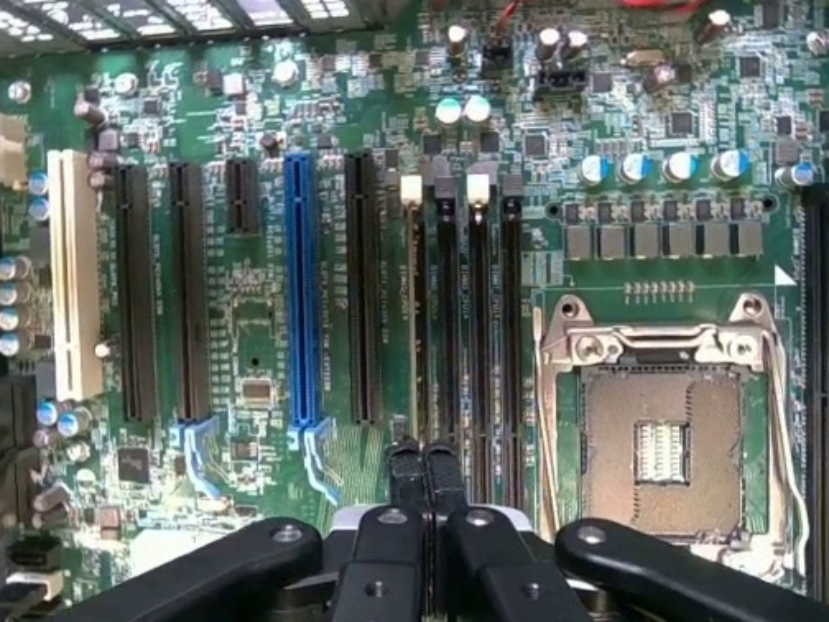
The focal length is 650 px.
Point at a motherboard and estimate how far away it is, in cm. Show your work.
Position in the image: (295, 255)
Edge pixels: (1, 281), (812, 268)
Apparent span = sqrt((812 - 1)^2 + (281 - 268)^2) = 811 px
Real span: about 27.3 cm
Distance = focal length * real span / apparent span = 650 * 27.3 / 811 = 21.9 cm
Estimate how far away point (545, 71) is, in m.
0.201
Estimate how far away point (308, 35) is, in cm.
22.1
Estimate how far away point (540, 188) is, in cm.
21.2
